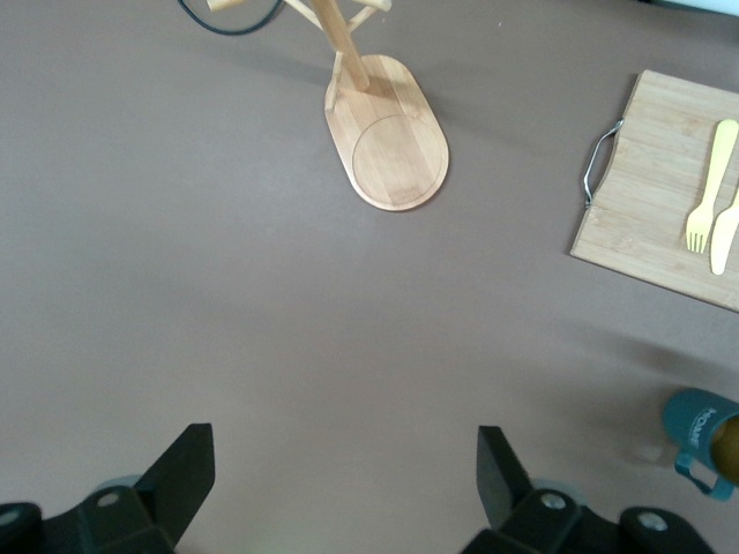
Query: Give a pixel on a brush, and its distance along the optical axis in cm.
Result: brush not visible
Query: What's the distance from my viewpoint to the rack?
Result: about 59.9cm
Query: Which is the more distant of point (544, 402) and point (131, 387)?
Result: point (131, 387)
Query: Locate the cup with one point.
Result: (702, 436)
